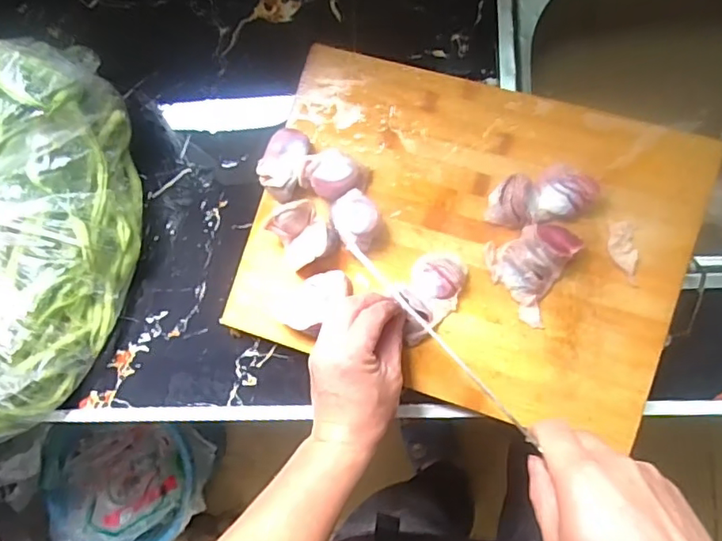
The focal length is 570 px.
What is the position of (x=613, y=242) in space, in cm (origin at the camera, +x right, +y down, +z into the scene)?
(21.0, -2.3, 47.4)

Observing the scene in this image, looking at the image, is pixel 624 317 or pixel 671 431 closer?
pixel 624 317

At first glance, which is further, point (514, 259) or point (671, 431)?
point (671, 431)

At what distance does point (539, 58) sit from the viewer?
65.6 centimetres

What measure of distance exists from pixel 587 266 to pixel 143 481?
2.813 ft

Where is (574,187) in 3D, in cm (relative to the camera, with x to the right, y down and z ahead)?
(17.4, -6.8, 46.5)

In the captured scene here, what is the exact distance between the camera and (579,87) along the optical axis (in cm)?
66.6

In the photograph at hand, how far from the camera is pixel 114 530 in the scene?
0.97 m

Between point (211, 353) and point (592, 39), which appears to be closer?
point (211, 353)

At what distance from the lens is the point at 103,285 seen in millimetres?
516

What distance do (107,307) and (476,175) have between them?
14.11 inches

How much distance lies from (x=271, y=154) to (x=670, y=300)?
35.6cm

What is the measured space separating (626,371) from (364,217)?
253mm

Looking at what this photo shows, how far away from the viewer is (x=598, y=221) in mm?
477

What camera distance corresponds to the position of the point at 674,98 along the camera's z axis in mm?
646

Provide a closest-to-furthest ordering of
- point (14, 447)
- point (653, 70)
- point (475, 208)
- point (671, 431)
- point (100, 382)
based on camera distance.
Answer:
point (475, 208), point (100, 382), point (653, 70), point (14, 447), point (671, 431)

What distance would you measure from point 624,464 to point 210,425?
1041mm

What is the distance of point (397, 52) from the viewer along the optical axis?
524 millimetres

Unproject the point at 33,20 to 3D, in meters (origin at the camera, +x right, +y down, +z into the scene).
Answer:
(-0.319, -0.244, 0.555)

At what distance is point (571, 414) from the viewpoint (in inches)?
18.83

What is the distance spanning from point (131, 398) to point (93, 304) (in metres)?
0.10

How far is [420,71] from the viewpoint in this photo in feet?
1.64

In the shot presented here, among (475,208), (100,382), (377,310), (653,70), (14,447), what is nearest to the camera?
(377,310)
